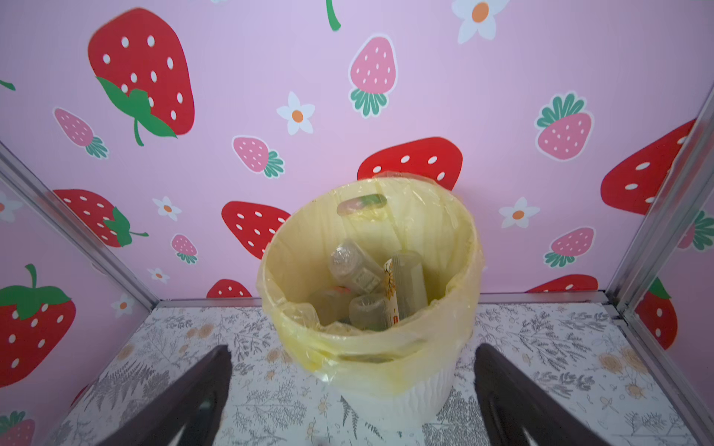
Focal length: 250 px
Any idea how wide the bin is? -> 27.4 cm
